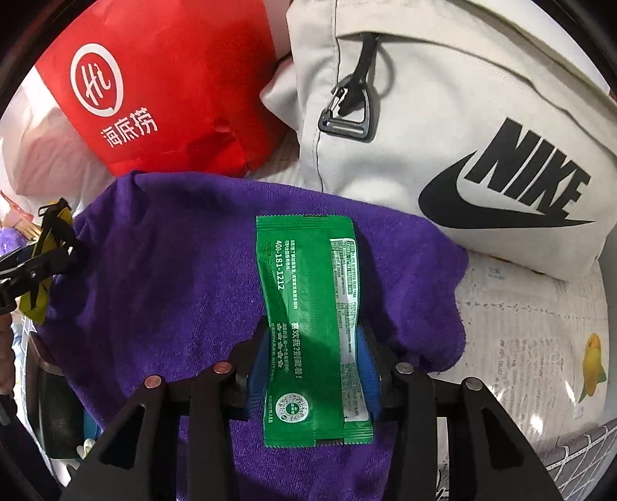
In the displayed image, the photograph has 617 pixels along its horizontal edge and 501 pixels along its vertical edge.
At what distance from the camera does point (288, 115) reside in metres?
0.15

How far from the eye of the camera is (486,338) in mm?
122

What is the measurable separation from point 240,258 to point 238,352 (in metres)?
0.09

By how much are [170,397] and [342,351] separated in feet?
0.26

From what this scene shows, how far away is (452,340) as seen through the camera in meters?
0.09

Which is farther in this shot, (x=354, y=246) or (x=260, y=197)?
(x=260, y=197)

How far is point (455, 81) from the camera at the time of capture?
0.07 metres

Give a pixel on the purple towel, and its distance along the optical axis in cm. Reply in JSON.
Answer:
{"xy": [174, 270], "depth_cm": 16.7}

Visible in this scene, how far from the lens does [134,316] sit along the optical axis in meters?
0.15

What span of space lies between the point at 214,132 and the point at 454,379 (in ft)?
0.78

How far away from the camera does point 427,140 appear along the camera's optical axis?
0.318ft

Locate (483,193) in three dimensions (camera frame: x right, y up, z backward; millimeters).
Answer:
(91, 37, -99)

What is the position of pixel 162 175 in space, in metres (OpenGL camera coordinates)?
(-0.142, 0.082, -0.179)

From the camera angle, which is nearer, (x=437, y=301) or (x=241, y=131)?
(x=437, y=301)

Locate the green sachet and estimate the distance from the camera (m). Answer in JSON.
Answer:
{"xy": [309, 320], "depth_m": 0.109}

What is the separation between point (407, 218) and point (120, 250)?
10.05 inches

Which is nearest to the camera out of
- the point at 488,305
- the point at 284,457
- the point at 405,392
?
the point at 405,392

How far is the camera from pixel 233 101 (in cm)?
13.7

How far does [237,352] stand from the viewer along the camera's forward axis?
8.4 cm
